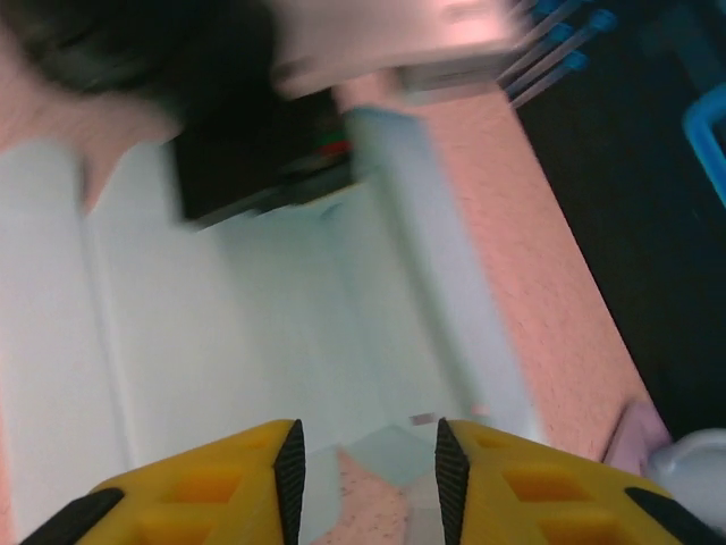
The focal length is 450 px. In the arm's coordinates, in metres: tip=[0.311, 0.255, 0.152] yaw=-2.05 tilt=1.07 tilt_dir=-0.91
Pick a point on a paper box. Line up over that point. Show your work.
Paper box: at (227, 329)
Spot straight below the gripper: (176, 472)
Offset right in the image: about 0.015 m
Offset up in the image: about 0.070 m
Image right, in the arm's axes = (cos(yaw), sin(yaw)) = (cos(-2.05), sin(-2.05)) = (-0.461, -0.887)
Image up, in the arm's axes = (-sin(yaw), cos(yaw)) = (0.887, -0.461)
Move = offset right * image right + offset up * image up = 0.015 * (-0.461, -0.887) + 0.070 * (0.887, -0.461) = (0.055, -0.046) m
Target = tip + move = (0.311, 0.255) + (0.055, -0.046) = (0.366, 0.209) m
Distance to move = sqrt(0.055^2 + (-0.046)^2) = 0.072 m
Lined up to begin with (within 0.02 m)? 0.072 >= 0.02, so no
